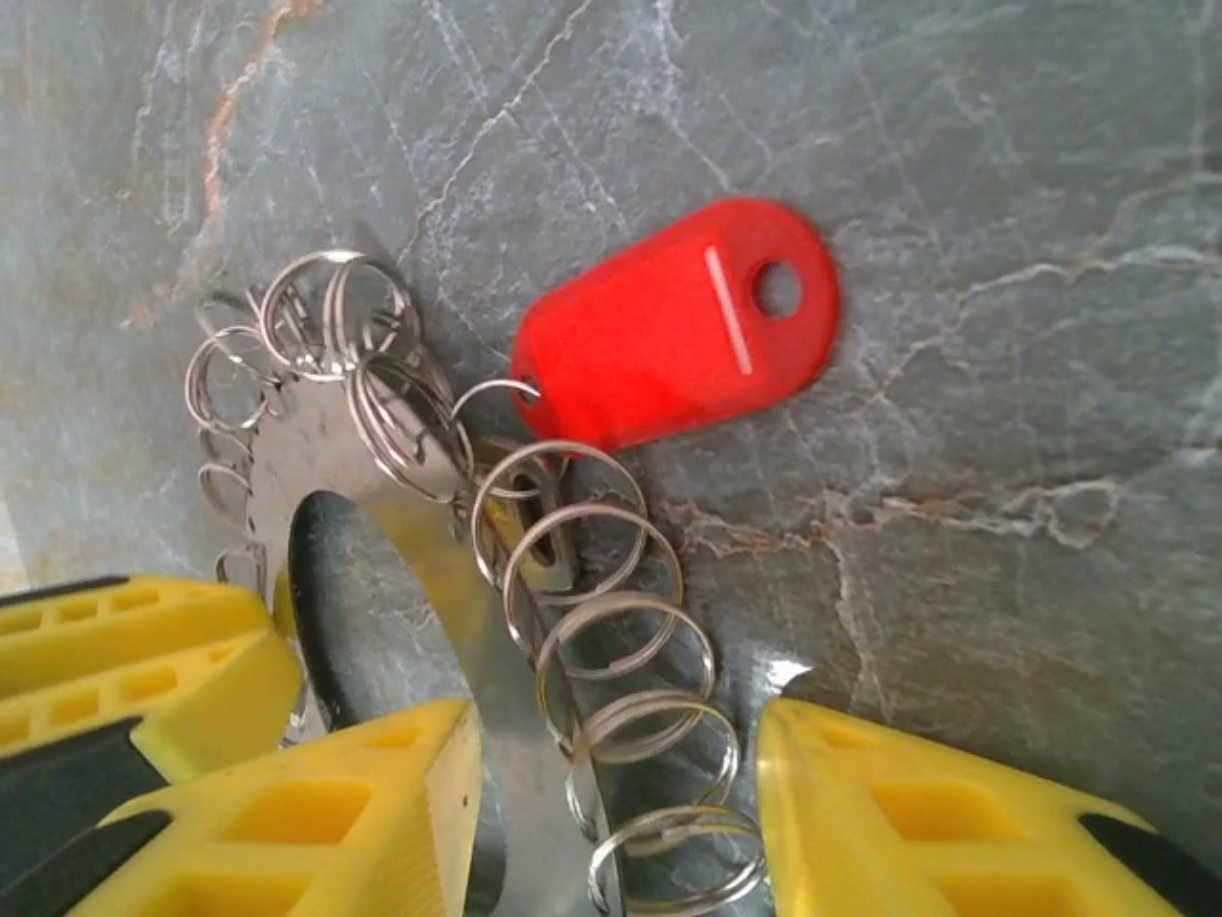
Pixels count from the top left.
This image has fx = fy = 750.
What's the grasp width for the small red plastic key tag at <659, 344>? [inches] 0.9
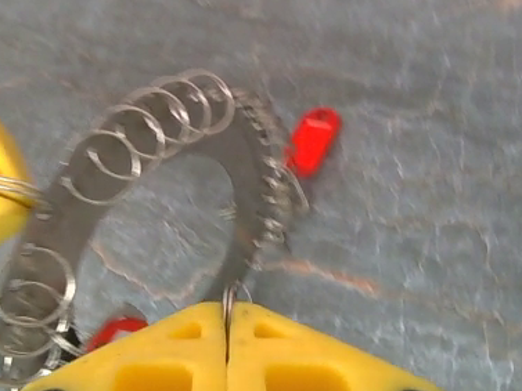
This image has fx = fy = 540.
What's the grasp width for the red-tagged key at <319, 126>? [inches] 0.8
